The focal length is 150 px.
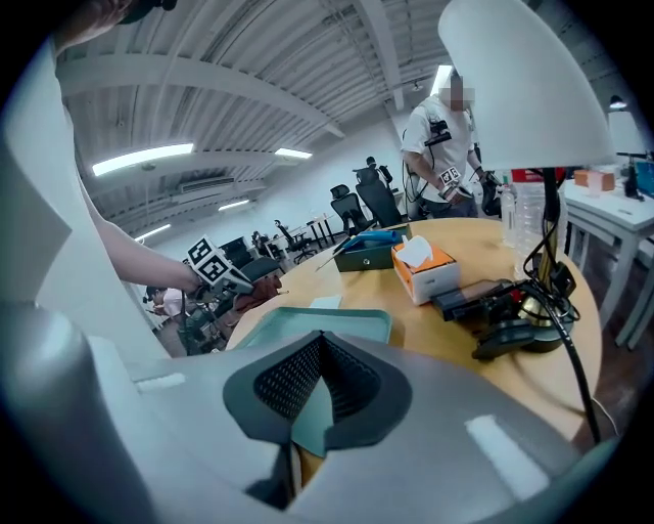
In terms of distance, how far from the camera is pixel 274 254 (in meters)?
4.082

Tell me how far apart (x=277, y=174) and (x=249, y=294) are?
15.734ft

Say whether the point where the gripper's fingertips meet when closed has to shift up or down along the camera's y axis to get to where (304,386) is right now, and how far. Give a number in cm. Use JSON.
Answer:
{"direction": "down", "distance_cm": 2.8}

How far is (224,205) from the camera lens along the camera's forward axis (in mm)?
4373

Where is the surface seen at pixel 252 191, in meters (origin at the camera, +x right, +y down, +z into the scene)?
(-2.514, -2.241, 4.832)

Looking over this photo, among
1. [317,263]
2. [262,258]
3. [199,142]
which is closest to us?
[317,263]

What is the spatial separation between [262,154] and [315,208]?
1945 millimetres

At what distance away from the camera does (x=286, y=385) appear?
0.068 m

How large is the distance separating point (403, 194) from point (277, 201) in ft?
11.746

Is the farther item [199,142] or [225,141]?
[225,141]

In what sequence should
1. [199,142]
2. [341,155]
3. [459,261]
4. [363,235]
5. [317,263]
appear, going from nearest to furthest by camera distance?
[459,261], [363,235], [317,263], [199,142], [341,155]

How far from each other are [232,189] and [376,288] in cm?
493.8

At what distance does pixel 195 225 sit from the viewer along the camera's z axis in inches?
148.41

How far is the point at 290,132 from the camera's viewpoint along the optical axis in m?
2.794

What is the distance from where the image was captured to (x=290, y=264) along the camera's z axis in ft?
11.960

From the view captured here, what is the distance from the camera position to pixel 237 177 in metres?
3.790

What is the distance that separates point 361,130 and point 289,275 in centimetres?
397.6

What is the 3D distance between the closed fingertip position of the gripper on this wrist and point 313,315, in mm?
274

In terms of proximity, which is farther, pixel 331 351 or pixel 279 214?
pixel 279 214

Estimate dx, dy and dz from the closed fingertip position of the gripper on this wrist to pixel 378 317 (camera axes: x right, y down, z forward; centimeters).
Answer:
(10.8, 6.3, 17.0)

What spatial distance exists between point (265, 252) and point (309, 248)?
1.185 meters

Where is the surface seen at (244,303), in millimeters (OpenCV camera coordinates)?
(-225, 129, 392)

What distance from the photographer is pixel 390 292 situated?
13.10 inches

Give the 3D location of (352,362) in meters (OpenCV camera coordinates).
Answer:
(0.014, 0.058, 0.074)

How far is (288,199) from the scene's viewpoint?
4433 millimetres

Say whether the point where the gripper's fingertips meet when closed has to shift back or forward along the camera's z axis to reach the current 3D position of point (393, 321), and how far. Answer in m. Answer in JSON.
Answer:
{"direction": "forward", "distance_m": 0.147}

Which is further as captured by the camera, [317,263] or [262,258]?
[262,258]
